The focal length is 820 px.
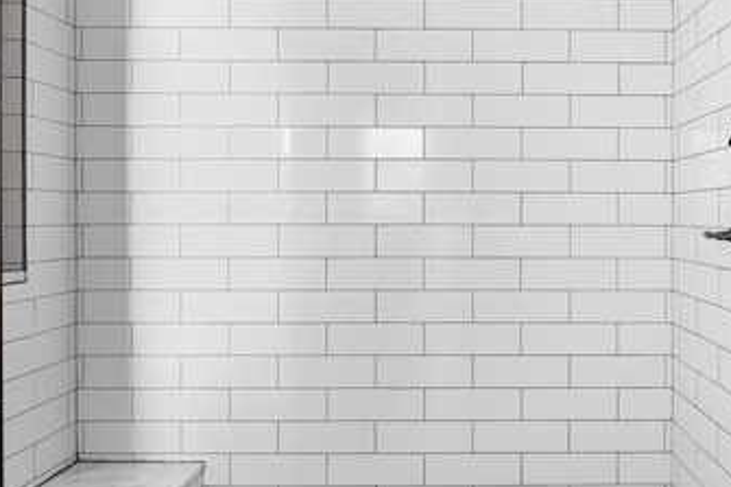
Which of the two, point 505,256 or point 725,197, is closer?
point 725,197

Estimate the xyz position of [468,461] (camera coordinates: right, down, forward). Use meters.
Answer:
(0.32, 0.67, 2.49)

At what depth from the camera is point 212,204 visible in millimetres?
2569

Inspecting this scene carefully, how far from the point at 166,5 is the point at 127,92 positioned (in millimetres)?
291

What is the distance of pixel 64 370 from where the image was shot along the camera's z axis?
8.50 ft

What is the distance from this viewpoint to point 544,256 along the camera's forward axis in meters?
2.45

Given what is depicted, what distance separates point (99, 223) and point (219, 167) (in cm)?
40

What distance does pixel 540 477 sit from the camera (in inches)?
96.9

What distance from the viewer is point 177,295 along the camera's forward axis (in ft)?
8.50

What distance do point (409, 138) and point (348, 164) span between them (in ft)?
0.66

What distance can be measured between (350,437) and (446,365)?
37 centimetres

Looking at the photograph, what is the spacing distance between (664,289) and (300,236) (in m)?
1.13

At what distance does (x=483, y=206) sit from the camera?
247cm

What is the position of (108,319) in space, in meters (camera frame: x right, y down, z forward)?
(-0.77, 0.23, 2.63)

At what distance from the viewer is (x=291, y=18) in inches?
99.4

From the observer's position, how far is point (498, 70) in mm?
2453

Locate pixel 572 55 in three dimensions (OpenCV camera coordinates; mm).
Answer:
(634, -574, 2425)

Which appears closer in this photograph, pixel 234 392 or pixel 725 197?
pixel 725 197

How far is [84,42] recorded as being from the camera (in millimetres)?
2616

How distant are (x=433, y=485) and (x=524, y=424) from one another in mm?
338
